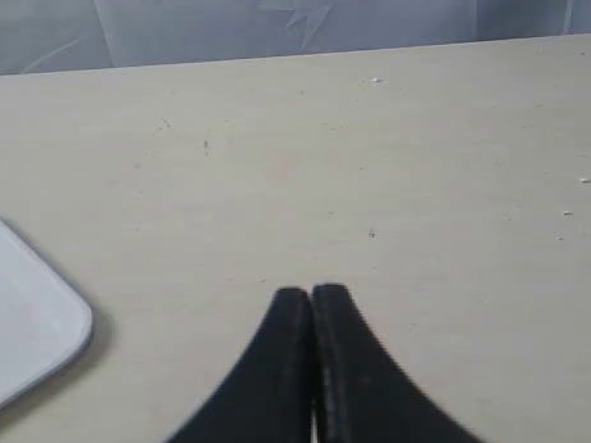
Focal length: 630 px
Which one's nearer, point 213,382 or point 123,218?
Of the two, point 213,382 and point 123,218, the one nearest the camera is point 213,382.
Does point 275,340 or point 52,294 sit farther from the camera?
Measured from the camera, the farther of point 275,340 and point 52,294 is point 52,294.
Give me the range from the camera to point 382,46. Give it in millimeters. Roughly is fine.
From the lens, point 382,46 is about 799 mm away.
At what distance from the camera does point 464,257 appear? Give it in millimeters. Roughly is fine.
The distance between the camera and point 464,257 comes out to 399 mm.
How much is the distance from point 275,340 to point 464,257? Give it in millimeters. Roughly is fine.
The direct distance between point 275,340 and point 464,257 works out to 322 mm.
